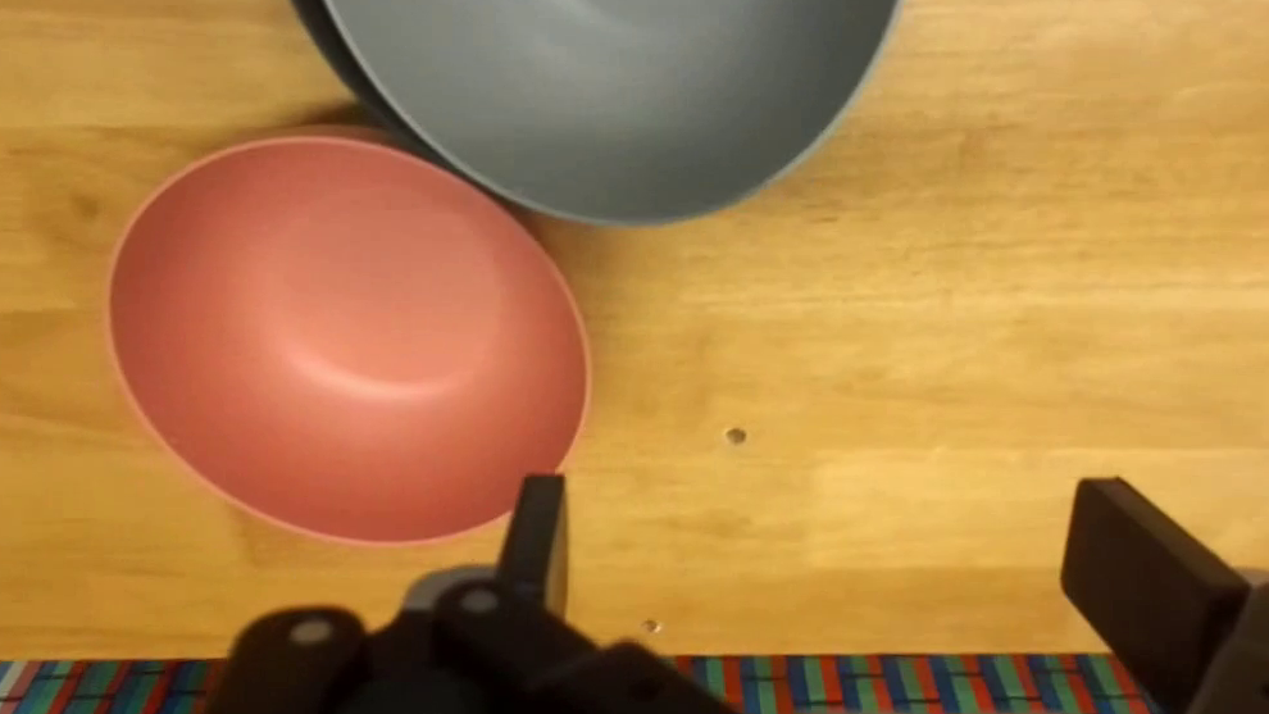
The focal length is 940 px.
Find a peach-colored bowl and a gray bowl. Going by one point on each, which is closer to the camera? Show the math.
Peach-colored bowl: at (349, 332), depth ≈ 39.9 cm
Gray bowl: at (617, 76), depth ≈ 32.4 cm
Compare the depths: 32.4 < 39.9
Closer to the camera: gray bowl
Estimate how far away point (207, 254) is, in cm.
35.1
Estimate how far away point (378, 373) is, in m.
0.410
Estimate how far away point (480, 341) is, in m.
0.401
